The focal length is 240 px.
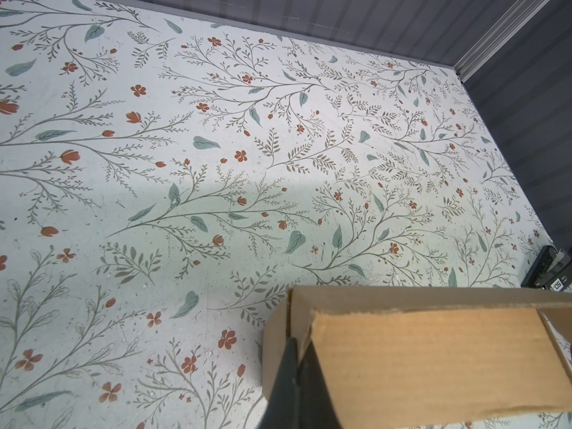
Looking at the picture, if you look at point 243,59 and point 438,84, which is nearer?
point 243,59

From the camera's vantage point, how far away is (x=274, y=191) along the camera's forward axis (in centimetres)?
30.7

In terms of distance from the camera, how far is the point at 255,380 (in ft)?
0.75

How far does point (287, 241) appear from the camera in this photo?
0.29 m

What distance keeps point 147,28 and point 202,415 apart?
439 mm

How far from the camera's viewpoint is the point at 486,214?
42.8 centimetres

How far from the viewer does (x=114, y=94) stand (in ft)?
0.95

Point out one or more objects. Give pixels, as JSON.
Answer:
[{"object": "box", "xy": [430, 356]}]

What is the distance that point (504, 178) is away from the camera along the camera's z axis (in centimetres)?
49.2

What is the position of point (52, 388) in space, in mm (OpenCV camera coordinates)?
(-175, 122, 188)

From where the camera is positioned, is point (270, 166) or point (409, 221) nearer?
point (270, 166)

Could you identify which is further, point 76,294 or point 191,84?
point 191,84

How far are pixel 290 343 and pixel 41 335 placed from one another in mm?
225

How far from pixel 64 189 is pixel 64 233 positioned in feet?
0.14

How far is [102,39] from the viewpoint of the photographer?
31.3 centimetres

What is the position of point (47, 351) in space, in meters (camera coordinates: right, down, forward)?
(-0.184, 0.099, 0.195)

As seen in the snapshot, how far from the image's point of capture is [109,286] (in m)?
0.22

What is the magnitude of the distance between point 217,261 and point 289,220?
0.312 feet
